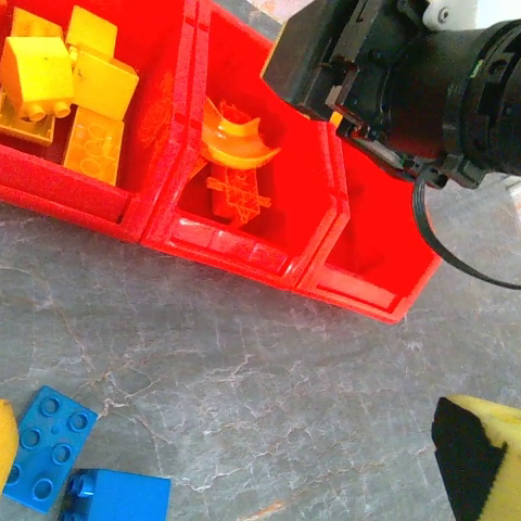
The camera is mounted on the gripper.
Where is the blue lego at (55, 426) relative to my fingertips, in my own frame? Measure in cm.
You'd move 8 cm to the left, 9 cm down and 8 cm forward.
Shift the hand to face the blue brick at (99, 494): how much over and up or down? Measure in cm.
Move the gripper 6 cm to the left and 11 cm down.
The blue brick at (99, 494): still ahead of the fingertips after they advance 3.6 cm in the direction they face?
yes
